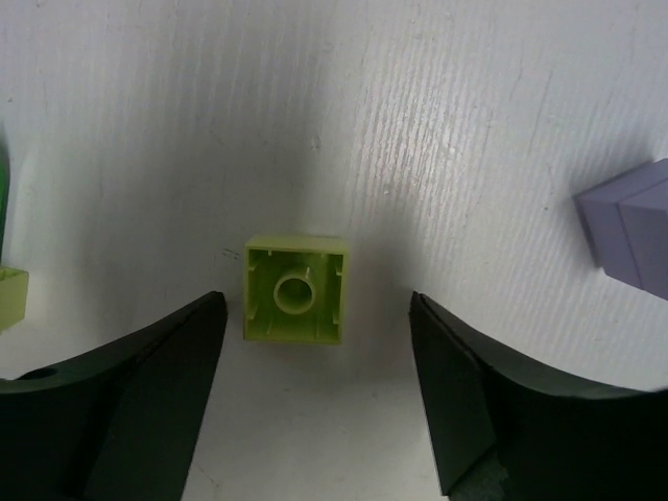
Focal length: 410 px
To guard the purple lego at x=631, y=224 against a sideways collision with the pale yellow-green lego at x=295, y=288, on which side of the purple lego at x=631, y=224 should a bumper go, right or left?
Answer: left
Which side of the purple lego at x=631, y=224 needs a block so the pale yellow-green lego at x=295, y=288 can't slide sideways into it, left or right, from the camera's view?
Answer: left
